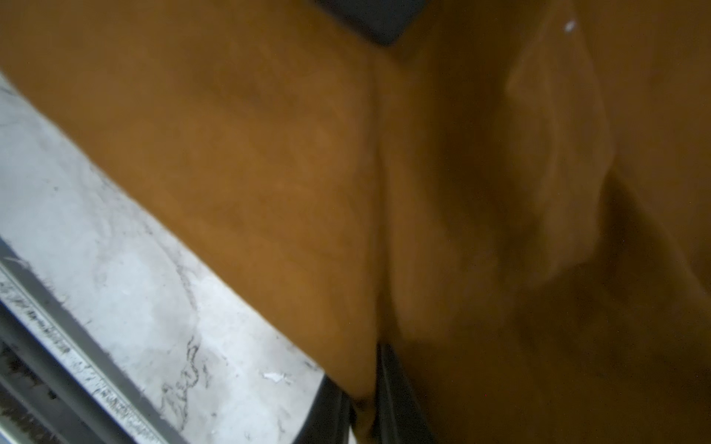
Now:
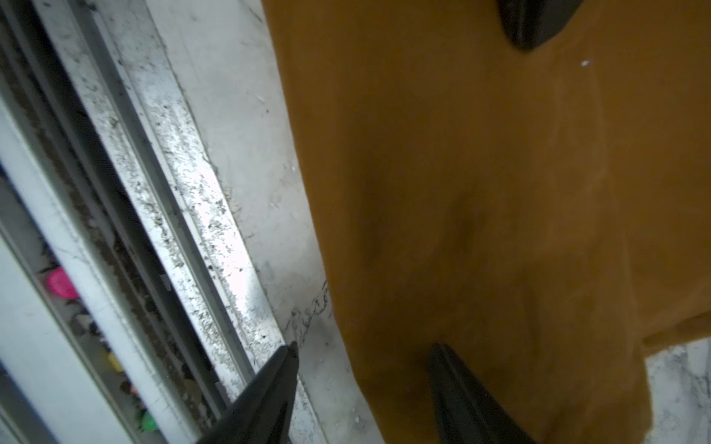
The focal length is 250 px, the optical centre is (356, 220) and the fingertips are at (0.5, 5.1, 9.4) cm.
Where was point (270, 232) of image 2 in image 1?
[109, 314]
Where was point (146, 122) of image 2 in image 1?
out of view
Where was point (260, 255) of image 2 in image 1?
[105, 338]
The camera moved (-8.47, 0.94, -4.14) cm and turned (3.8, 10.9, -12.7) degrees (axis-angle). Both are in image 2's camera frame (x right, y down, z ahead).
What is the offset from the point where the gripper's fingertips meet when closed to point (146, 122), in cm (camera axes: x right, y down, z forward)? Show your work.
Same point in image 1: out of view, so can't triangulate
Depth ≈ 9.8 cm
Right of the camera ≈ -8.3 cm
Down from the camera ≈ -3.6 cm
From the fingertips = (right, down, depth) - fingertips = (-8.3, -3.6, 9.8) - (0.5, 5.1, 9.4) = (-8.8, -8.7, 0.4) cm
Between the fingers? no
